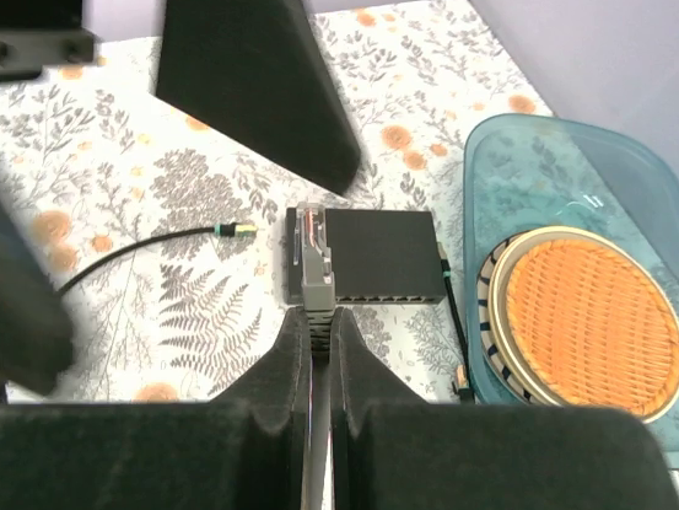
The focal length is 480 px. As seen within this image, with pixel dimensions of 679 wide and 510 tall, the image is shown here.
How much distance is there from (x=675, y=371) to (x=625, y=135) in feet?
0.868

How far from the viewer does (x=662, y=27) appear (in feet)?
1.759

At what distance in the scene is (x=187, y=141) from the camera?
553mm

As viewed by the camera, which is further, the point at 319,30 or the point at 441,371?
the point at 319,30

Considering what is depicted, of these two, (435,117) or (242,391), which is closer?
(242,391)

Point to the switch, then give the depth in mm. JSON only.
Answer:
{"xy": [383, 252], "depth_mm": 498}

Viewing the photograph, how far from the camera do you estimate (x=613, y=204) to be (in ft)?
1.993

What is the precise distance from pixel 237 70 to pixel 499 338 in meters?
0.374

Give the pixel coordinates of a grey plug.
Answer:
(316, 258)

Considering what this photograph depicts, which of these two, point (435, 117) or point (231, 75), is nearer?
point (231, 75)

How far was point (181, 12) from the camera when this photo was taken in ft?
0.447

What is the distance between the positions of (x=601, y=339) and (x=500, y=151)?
0.263m

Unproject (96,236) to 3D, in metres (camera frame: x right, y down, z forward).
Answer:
(-0.246, -0.019, 0.480)

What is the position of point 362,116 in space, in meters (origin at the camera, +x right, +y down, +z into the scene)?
(0.029, -0.177, 0.617)

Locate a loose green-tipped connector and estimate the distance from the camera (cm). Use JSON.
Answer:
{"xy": [233, 231], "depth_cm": 49.6}

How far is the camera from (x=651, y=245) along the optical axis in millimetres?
589

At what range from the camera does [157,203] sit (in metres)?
0.510

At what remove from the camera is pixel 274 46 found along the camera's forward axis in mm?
128

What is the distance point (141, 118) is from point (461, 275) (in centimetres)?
40.8

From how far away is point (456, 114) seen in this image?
64.4 centimetres
